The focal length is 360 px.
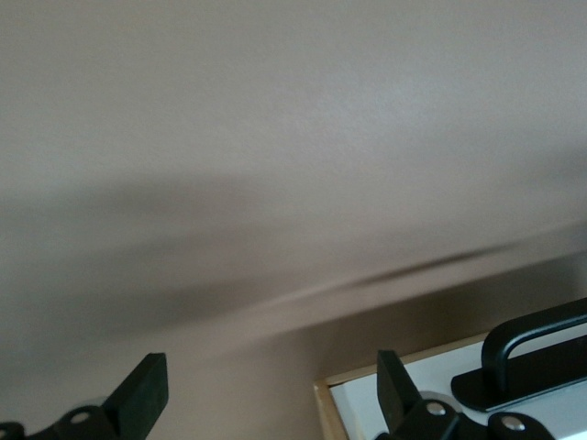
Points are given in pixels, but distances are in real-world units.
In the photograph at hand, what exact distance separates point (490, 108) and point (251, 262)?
255 millimetres

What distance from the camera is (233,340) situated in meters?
0.32

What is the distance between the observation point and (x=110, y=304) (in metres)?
0.29

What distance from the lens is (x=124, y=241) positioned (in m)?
0.29

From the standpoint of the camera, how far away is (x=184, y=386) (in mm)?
322

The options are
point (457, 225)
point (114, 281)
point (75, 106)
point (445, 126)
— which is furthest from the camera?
point (457, 225)

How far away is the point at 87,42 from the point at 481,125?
328mm

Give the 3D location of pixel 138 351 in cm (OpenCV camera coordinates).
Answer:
(-13.8, 11.1, 30.7)

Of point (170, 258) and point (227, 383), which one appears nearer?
point (170, 258)

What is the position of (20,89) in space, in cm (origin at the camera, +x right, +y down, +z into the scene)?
(-19.6, -9.6, 25.1)

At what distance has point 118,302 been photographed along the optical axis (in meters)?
0.29

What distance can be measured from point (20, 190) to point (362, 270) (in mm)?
285

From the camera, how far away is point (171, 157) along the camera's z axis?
27.9 cm

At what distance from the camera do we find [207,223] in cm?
29.5

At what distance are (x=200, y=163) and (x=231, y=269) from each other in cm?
9.2

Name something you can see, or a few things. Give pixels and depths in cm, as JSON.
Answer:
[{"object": "handle", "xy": [542, 353], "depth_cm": 22.8}]

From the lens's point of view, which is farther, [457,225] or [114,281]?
[457,225]

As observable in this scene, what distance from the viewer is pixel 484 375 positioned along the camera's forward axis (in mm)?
215
